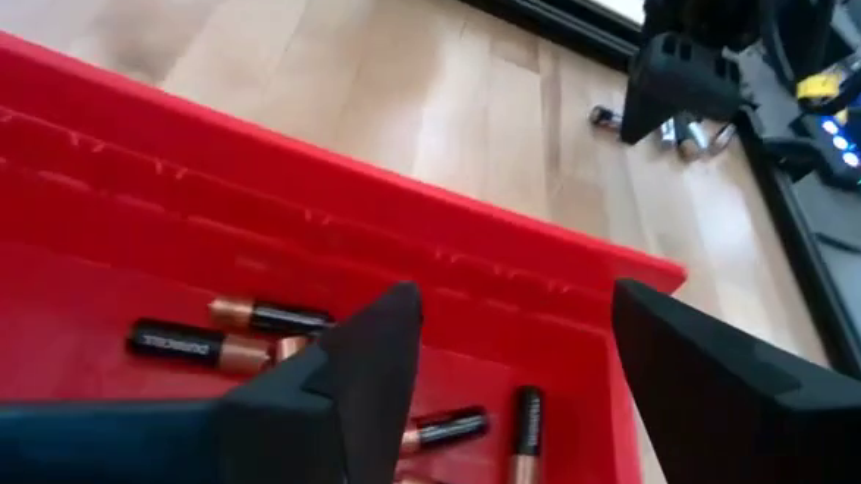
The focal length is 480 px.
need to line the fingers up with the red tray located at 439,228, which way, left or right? Left.
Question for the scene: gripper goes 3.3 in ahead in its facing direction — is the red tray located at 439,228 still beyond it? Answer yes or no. No.
